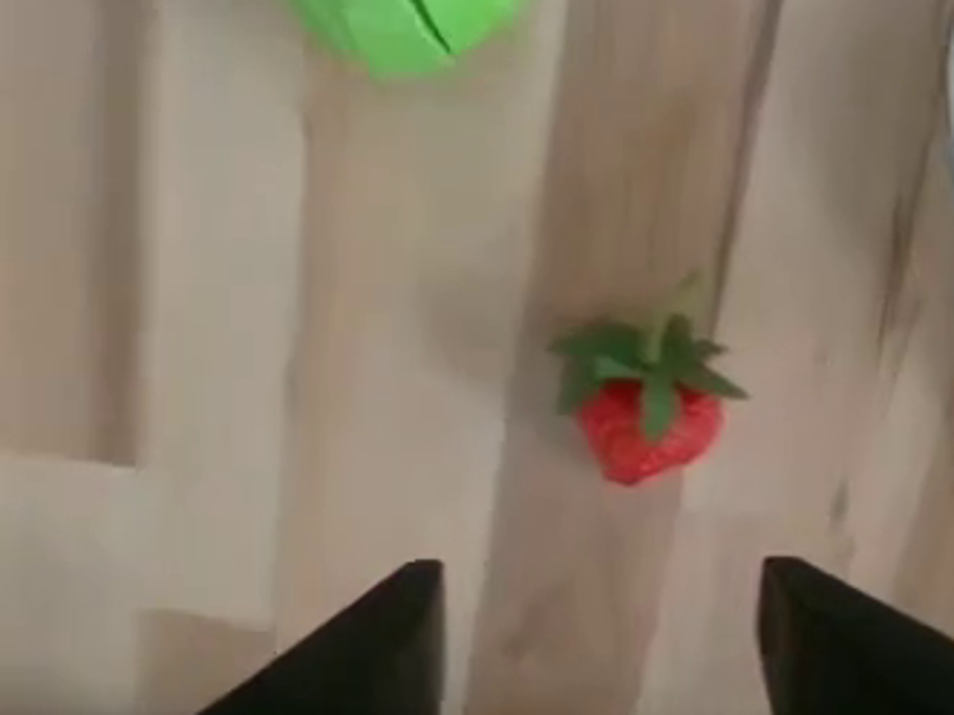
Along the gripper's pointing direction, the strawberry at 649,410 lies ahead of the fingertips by 3.2 inches.
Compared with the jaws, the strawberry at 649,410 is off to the right.
